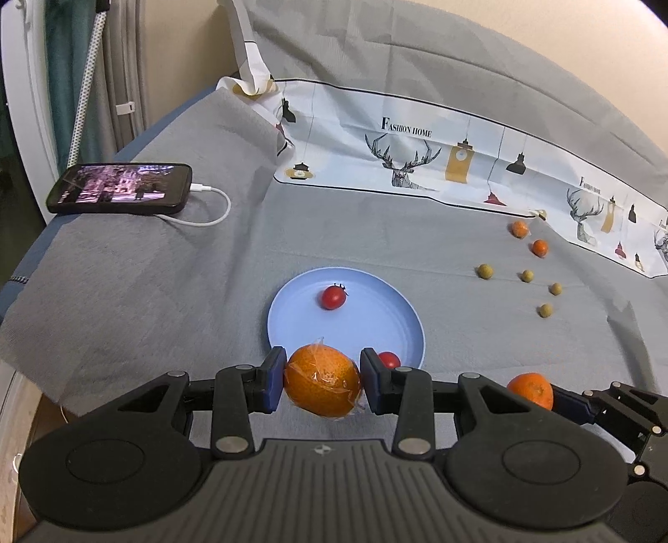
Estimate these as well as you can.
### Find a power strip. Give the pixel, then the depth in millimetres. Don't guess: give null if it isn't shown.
null

### Find the table. Give the pixel, then the depth in millimetres. Don't guess: give null if it isn't shown.
(x=137, y=284), 227 mm

### How far away from the viewer does the phone sit in millimetres? Don't guess: give null if it isn't shown.
About 258 mm.

### How far do you reckon pixel (x=333, y=405) is from the blue plate seen at (x=292, y=318) in millimetres? Don't guess: give null if it isn't shown.
Somewhere around 276 mm.

